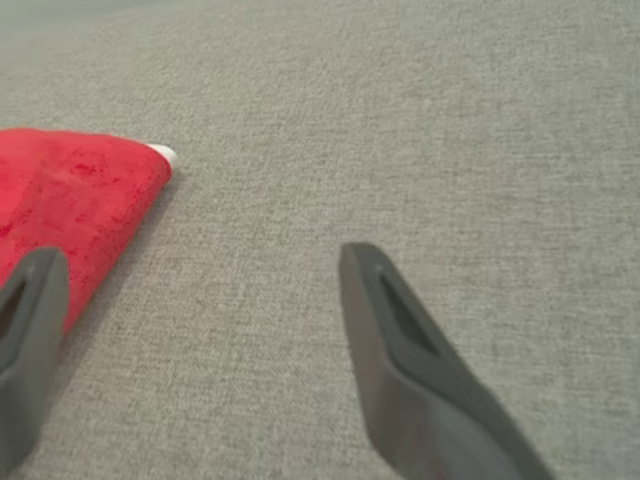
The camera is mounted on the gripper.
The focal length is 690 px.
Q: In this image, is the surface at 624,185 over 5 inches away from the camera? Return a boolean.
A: True
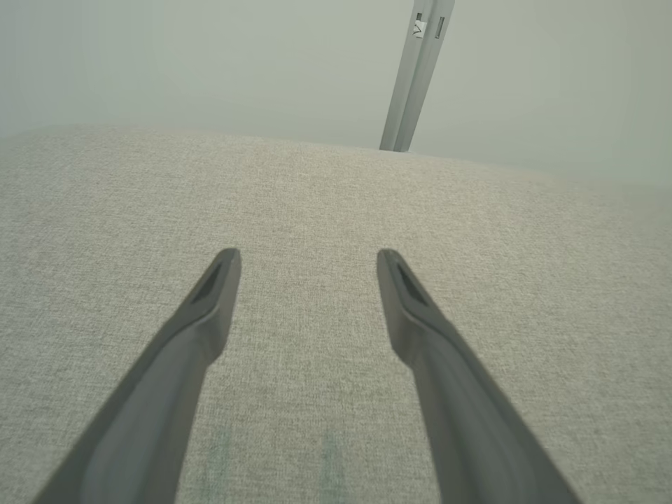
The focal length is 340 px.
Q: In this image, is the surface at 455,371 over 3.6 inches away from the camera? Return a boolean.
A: False
